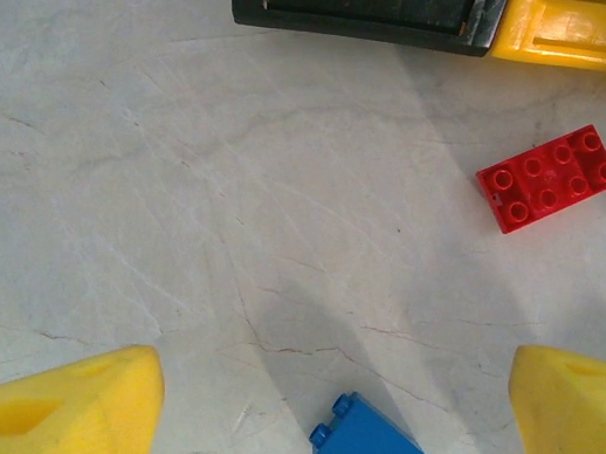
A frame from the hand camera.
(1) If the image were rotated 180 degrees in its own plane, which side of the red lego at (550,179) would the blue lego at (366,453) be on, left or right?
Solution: right
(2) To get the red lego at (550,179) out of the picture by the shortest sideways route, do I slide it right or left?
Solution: right
